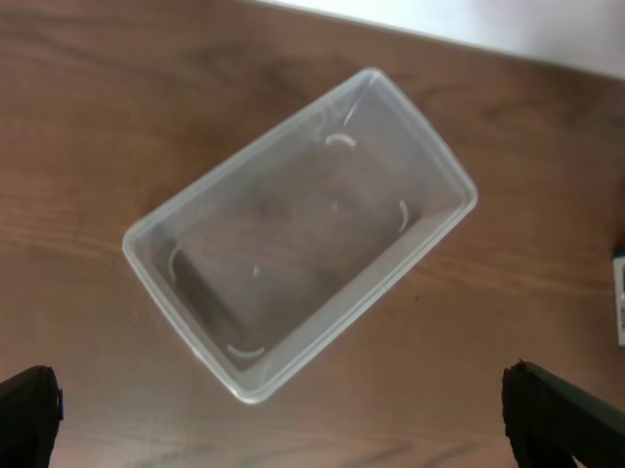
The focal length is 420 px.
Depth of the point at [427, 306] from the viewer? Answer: The camera is 512 mm from the point at [427, 306].
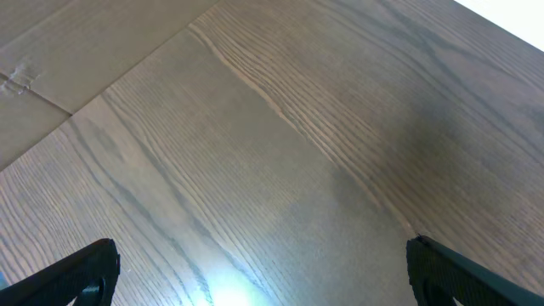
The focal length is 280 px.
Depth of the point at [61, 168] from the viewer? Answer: The camera is 438 mm from the point at [61, 168].
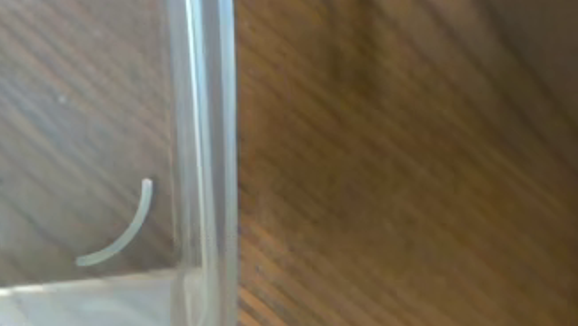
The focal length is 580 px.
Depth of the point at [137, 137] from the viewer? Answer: The camera is 200 mm from the point at [137, 137].
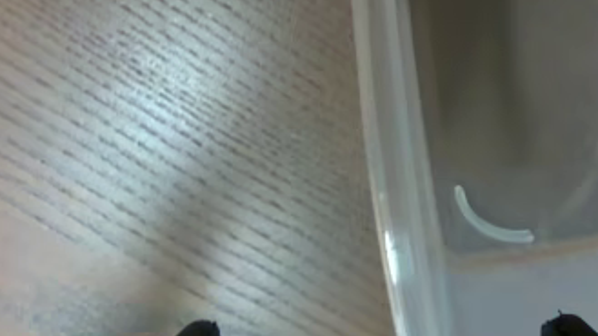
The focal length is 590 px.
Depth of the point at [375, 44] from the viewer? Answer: The camera is 192 mm from the point at [375, 44].
